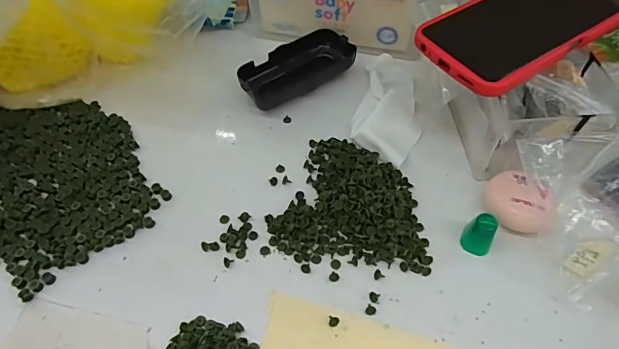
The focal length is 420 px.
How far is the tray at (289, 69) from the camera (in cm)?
39.9
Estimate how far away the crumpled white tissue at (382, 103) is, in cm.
37.5
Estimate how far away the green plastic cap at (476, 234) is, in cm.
29.4
